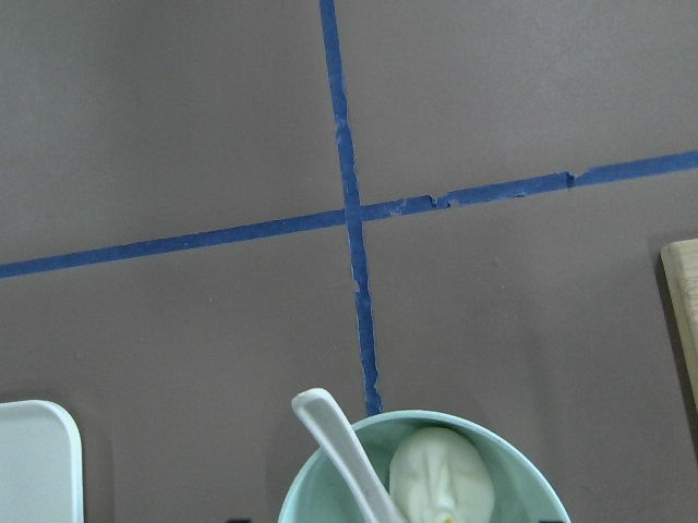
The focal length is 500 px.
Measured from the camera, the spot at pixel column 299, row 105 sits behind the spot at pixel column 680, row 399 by 72 mm.
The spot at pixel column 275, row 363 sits 312 mm from the camera.
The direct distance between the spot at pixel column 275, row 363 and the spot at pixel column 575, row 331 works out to 176 mm.
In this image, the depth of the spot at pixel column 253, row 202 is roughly 331 mm.
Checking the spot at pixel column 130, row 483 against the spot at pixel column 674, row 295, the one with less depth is the spot at pixel column 674, row 295.
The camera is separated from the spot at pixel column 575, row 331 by 278 mm.
